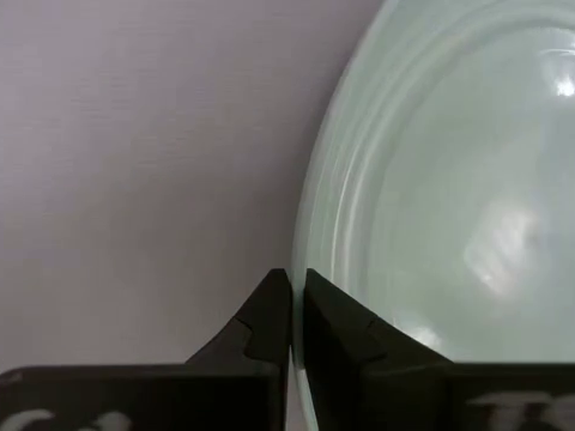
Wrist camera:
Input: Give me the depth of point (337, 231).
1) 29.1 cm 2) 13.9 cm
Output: 2)
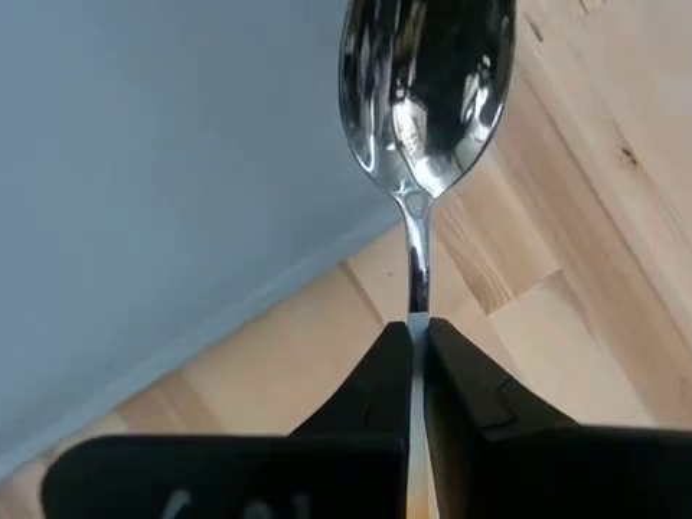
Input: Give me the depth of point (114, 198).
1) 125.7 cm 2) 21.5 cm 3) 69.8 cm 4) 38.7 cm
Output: 2)
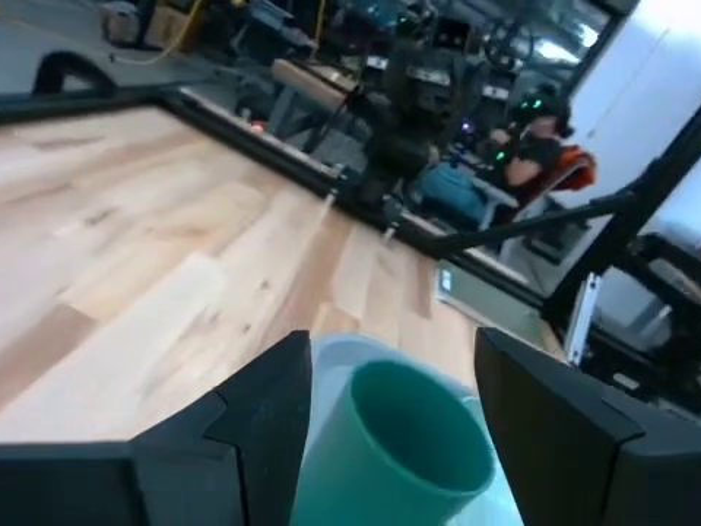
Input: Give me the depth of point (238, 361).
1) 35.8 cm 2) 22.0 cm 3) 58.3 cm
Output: 1)
